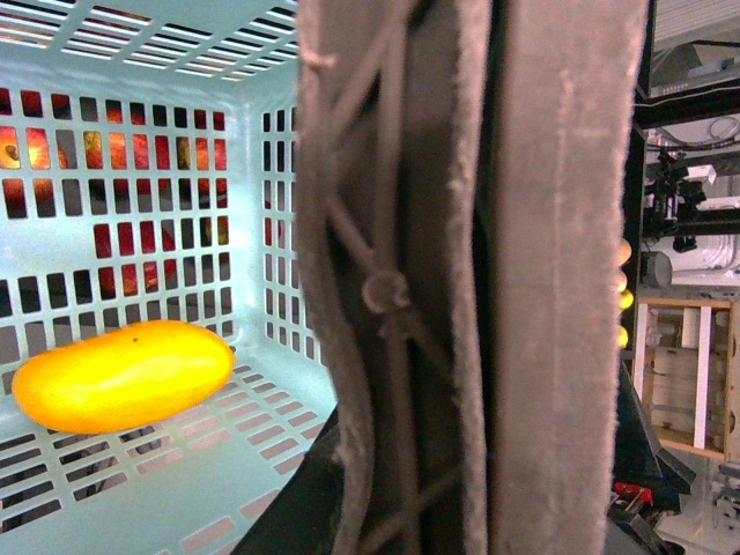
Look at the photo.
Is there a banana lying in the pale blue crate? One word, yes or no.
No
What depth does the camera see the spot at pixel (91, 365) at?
24.9cm.
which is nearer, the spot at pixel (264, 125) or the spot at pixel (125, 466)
The spot at pixel (125, 466).
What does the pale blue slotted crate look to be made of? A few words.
Moulded plastic
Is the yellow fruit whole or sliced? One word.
Whole
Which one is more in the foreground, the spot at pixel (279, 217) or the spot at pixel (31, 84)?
The spot at pixel (31, 84).
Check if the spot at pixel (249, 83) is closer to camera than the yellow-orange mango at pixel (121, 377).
No.
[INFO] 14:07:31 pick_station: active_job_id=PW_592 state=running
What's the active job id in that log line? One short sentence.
The active job id is PW_592.
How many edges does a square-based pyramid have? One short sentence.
A square-based pyramid has eight edges.
